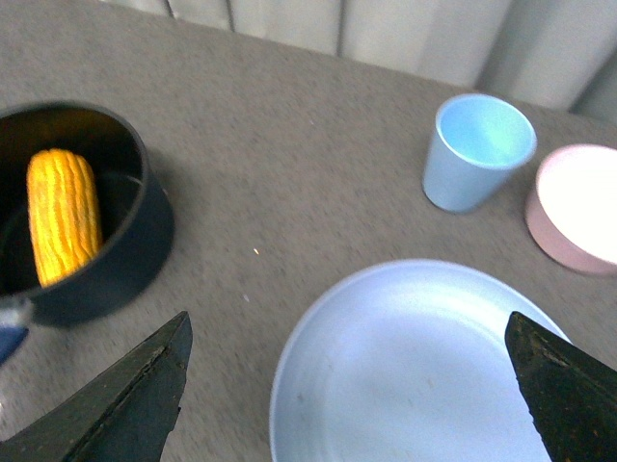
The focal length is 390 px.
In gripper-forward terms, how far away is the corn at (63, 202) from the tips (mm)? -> Still 201 millimeters.
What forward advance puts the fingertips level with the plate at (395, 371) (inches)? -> The plate at (395, 371) is 4.7 inches ahead.
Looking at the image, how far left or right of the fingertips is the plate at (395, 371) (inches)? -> 2.2 inches to the right to line up with the plate at (395, 371).
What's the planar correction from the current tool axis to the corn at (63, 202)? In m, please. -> To line the gripper up with the corn at (63, 202) in its own frame, it should move 0.206 meters to the left and 0.060 meters down.
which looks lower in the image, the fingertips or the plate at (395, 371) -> In the image, the plate at (395, 371) appears lower than the fingertips.
